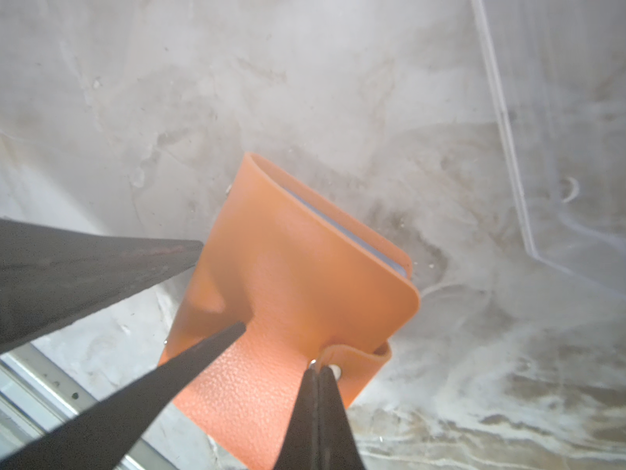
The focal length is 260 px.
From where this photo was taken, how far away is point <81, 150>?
0.117 meters.
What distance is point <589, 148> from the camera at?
0.073 meters.
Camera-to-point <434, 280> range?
0.094 meters.
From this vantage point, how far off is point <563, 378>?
0.093 meters.
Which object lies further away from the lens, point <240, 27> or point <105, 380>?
Point <105, 380>.
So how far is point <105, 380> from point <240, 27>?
0.186 meters.
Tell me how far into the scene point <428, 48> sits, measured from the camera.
0.076 meters.
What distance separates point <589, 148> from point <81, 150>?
0.185 meters.
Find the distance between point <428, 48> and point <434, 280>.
0.070 meters.
